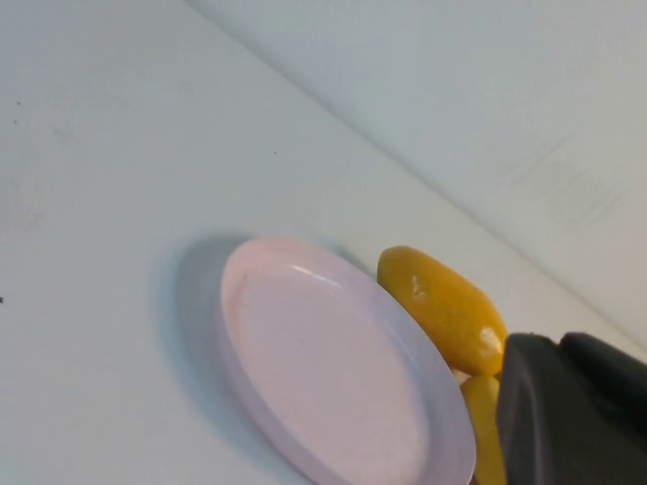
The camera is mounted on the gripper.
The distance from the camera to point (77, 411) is 9.5 in.
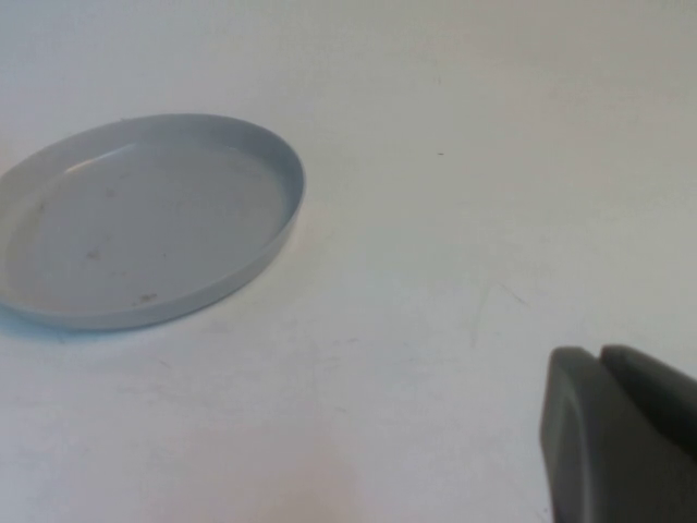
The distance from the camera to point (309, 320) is 13.0 in.
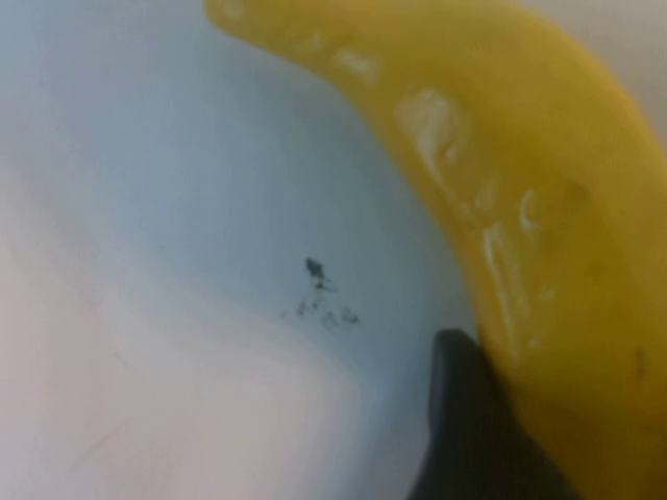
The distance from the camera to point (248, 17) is 4.4 in.
